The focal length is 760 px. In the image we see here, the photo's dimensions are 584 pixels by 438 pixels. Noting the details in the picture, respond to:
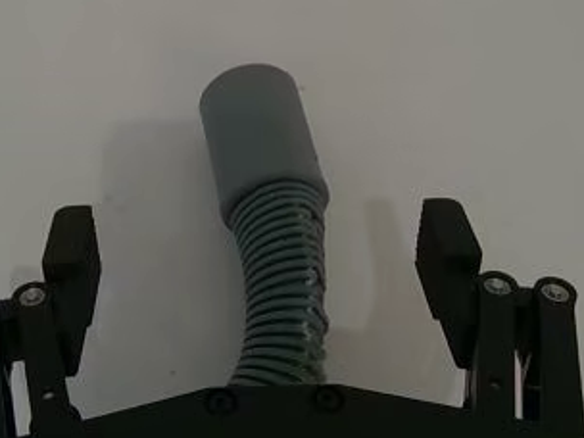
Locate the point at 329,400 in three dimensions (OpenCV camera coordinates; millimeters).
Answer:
(5, 28, 121)

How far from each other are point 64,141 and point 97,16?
0.048 metres

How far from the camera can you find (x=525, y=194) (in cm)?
21.9

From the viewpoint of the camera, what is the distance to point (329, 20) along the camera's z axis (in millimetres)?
238

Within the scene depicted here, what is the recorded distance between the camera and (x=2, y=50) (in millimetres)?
218

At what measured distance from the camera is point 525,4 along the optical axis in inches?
9.88

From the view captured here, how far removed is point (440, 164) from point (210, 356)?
3.40 inches

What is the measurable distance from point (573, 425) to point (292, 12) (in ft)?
0.496

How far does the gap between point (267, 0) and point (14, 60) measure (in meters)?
0.082

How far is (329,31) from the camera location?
0.773ft

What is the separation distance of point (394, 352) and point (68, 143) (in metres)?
0.103

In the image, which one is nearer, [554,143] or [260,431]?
[260,431]

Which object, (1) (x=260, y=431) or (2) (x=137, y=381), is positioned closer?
(1) (x=260, y=431)

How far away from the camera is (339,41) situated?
235mm

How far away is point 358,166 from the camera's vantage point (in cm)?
21.5

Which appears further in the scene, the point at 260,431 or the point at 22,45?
the point at 22,45

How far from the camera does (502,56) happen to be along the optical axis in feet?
0.786

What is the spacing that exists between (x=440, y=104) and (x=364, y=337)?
78 millimetres

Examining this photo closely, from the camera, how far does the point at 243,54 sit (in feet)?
0.745

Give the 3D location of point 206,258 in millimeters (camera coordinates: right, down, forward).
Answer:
(-22, 10, 195)

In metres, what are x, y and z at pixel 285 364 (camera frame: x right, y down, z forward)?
(-0.002, 0.029, 0.156)
